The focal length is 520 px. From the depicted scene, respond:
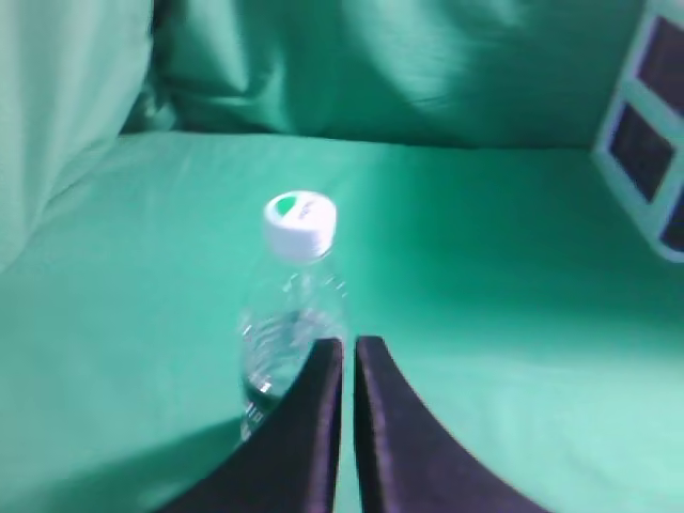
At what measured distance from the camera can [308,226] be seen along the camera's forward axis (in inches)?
8.34

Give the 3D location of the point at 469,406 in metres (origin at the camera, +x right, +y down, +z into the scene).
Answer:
(0.089, 0.116, 0.366)

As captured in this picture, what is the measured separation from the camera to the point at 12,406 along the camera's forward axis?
35.8cm

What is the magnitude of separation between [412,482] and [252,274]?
1.373ft

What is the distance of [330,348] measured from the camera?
10.7 cm

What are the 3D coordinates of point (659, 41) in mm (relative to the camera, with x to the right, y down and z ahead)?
(333, -207, 555)

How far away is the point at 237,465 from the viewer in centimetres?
6.9

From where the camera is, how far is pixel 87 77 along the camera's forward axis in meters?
0.548

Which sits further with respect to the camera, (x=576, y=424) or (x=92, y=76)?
(x=92, y=76)

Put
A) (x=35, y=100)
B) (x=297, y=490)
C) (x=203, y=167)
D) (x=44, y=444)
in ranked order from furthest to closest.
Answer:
(x=203, y=167), (x=35, y=100), (x=44, y=444), (x=297, y=490)

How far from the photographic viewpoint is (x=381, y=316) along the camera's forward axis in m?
0.435

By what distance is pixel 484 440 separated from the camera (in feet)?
1.132

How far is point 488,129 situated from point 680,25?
0.732ft

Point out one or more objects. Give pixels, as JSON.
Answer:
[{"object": "water bottle", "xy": [292, 311]}]

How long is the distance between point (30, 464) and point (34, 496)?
0.075 feet

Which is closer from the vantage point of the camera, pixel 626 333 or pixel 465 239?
pixel 626 333

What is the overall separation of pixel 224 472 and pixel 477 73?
63.4 centimetres

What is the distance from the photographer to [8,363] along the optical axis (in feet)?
1.268
